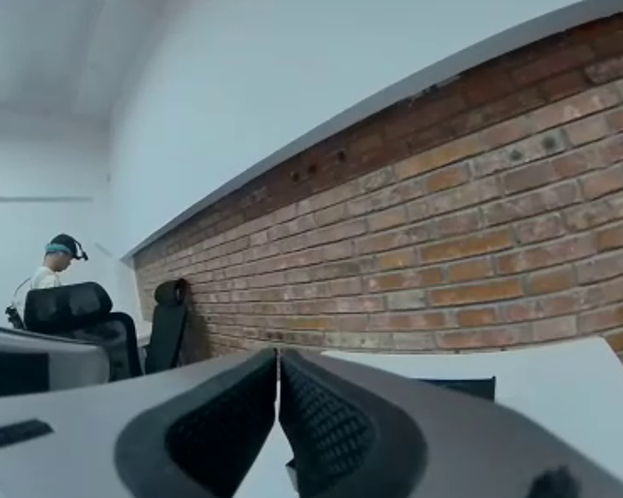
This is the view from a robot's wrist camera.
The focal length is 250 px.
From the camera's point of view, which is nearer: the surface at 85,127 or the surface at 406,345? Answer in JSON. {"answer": "surface at 406,345"}
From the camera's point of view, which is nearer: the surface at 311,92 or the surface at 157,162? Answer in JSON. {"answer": "surface at 311,92"}
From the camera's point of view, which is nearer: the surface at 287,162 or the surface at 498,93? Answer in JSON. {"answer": "surface at 498,93"}
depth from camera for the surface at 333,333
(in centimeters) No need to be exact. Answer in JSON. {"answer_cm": 85}
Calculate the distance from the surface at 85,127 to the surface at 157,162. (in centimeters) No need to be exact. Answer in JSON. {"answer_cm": 207}
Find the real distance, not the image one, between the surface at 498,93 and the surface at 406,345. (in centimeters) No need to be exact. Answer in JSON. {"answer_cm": 70}
